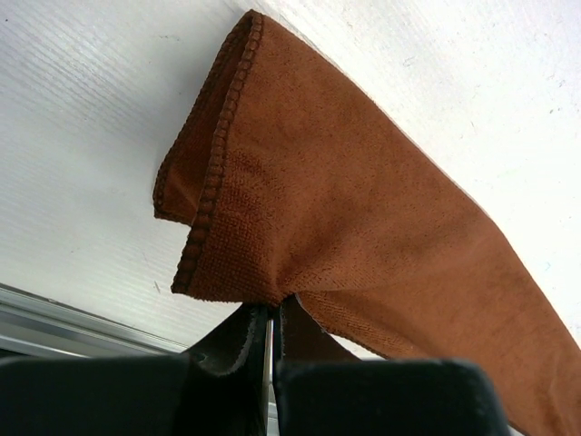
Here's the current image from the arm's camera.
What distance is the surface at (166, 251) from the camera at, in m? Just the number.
0.207
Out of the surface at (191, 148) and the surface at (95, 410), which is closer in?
surface at (95, 410)
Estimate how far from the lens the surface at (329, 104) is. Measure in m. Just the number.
0.184
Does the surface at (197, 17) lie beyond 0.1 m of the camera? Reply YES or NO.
YES
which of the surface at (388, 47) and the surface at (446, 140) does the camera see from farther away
surface at (446, 140)
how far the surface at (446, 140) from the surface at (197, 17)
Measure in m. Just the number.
0.162
